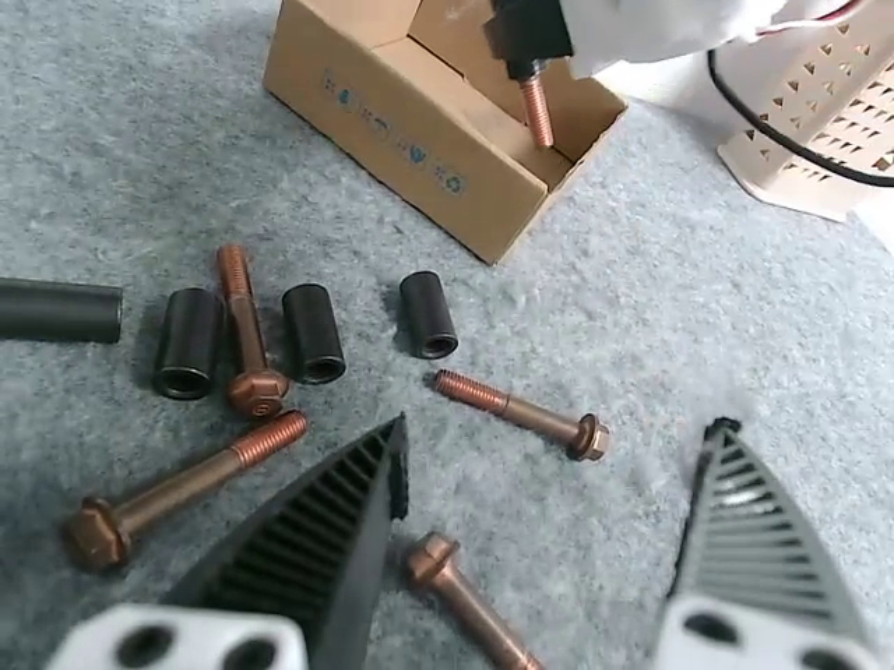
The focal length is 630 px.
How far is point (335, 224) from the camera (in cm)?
28.5
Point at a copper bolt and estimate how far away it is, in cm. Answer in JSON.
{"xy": [532, 91], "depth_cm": 26.3}
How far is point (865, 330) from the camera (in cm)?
47.4
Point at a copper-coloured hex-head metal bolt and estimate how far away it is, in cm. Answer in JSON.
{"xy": [584, 436], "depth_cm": 25.6}
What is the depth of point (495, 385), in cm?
26.7
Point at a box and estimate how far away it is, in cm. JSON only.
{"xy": [398, 80], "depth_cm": 28.4}
